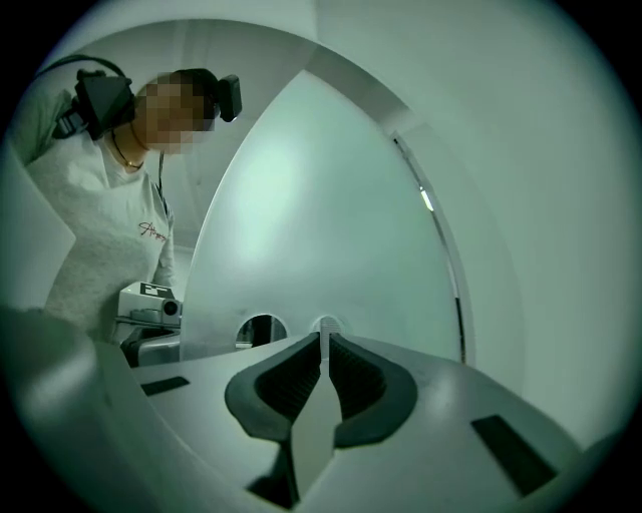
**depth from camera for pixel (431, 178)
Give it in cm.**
66.1

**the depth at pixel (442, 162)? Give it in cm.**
59.8

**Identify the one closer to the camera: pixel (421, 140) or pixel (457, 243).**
pixel (457, 243)

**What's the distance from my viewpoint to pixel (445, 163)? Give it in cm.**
58.4

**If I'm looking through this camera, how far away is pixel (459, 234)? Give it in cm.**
52.7

